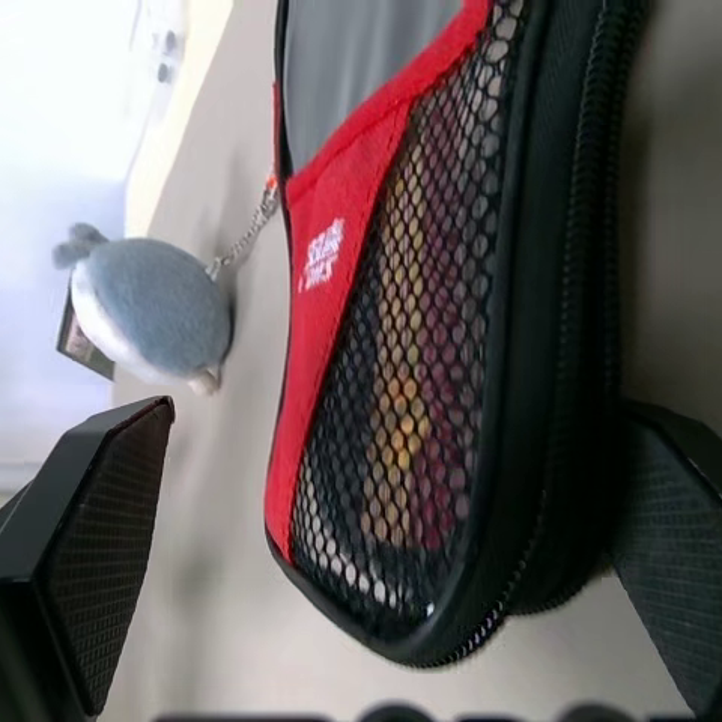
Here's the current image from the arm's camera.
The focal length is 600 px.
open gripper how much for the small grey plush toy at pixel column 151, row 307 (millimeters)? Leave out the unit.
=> 76
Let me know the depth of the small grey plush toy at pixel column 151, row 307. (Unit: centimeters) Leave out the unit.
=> 27.3
